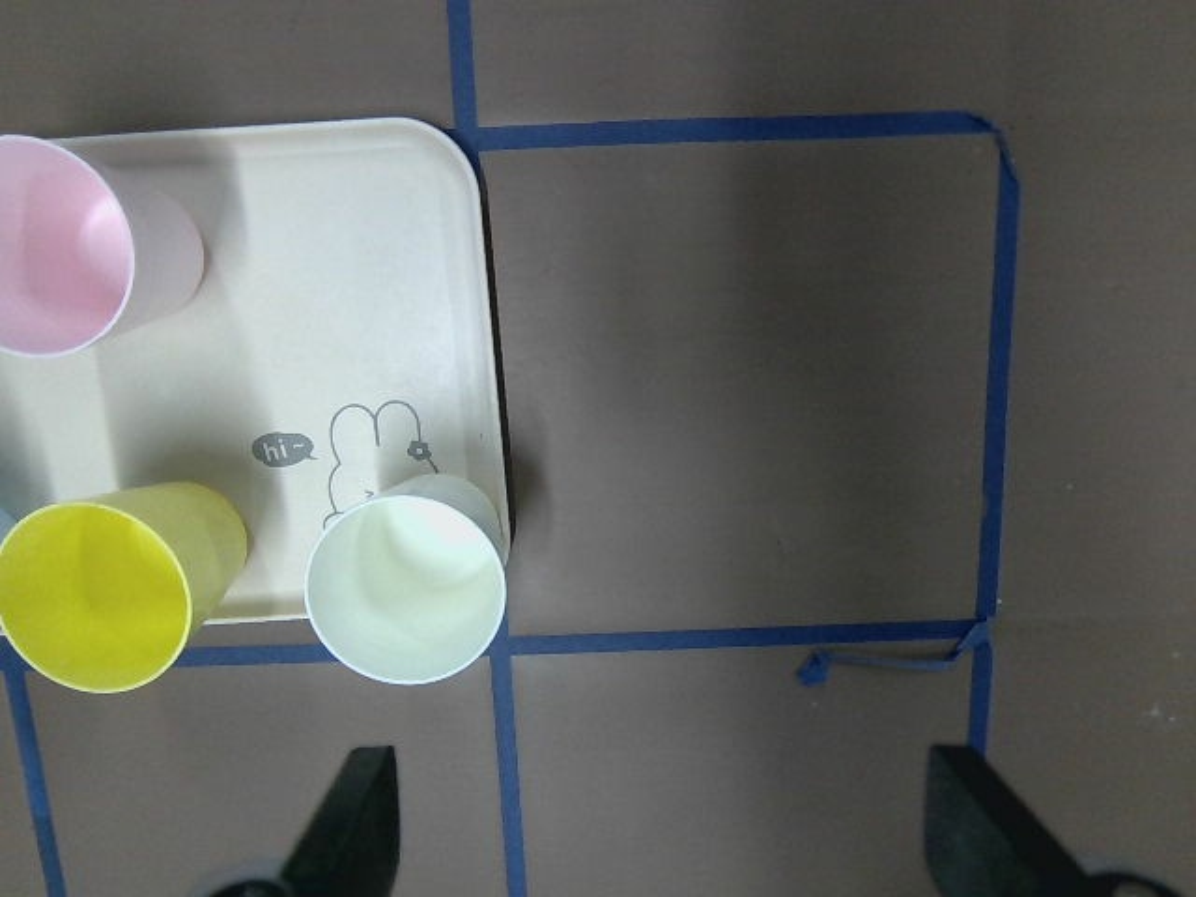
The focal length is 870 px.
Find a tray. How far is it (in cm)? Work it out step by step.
Position in the image: (322, 374)
Opposite edges: (231, 130), (261, 618)
Span in pixels = √((261 - 231)² + (618 - 130)²) = 489 px
Real span ≈ 22.5 cm
Distance from the camera = focal length · real span / span in pixels = 870 · 22.5 / 489 = 40.0 cm
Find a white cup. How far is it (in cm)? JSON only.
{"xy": [404, 598], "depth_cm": 39.8}
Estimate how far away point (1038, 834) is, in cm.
11.6
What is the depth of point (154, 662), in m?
0.348
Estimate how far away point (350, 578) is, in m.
0.372
